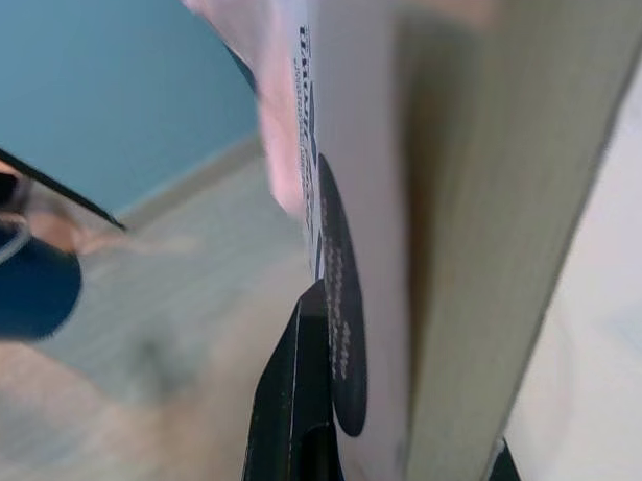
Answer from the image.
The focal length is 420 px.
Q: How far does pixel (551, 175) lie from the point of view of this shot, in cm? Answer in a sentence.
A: Pixel (551, 175) sits 4 centimetres from the camera.
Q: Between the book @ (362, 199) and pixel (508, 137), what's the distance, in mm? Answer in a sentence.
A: Between the book @ (362, 199) and pixel (508, 137), the distance is 18 millimetres.
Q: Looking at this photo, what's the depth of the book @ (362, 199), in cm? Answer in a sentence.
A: The distance from the camera to the book @ (362, 199) is 5 centimetres.
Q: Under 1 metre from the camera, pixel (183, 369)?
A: Yep
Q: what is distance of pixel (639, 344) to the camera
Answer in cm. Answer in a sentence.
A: Measured from the camera, pixel (639, 344) is 22 centimetres away.
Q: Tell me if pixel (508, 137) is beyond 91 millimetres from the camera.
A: Nope
